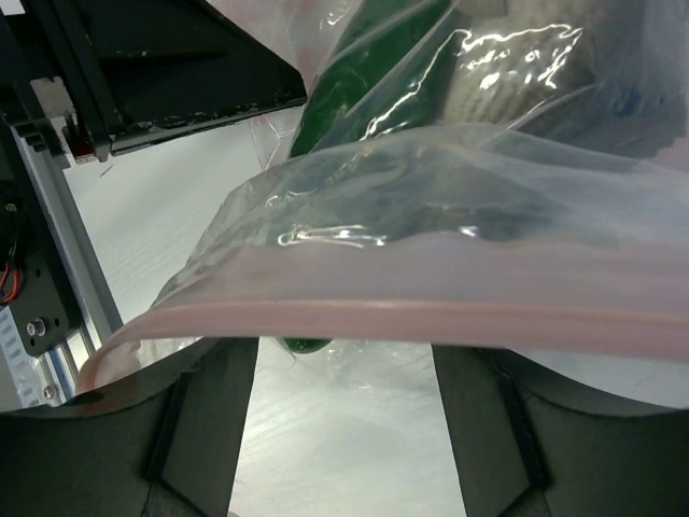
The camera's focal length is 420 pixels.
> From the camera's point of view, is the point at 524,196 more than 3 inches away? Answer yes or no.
yes
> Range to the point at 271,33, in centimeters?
I'd estimate 21.1 centimeters.
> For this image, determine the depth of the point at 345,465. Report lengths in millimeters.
That's 215 millimeters.
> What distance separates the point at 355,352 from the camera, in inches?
The depth is 8.1 inches.
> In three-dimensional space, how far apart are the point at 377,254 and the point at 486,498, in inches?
About 3.6 inches, straight-line.
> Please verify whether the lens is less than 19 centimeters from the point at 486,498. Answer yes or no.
yes
